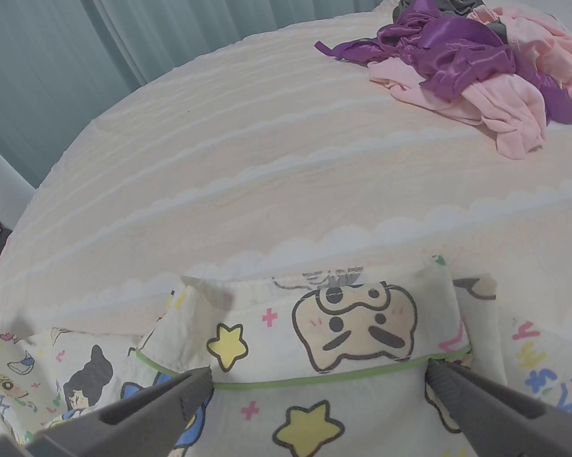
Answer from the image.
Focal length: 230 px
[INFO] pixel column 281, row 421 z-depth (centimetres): 6.9
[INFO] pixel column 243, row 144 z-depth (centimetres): 20.2
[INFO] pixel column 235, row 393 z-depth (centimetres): 7.7
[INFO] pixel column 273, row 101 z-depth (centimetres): 24.8
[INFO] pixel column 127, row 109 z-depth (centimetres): 60.9
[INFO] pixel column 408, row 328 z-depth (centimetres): 6.9
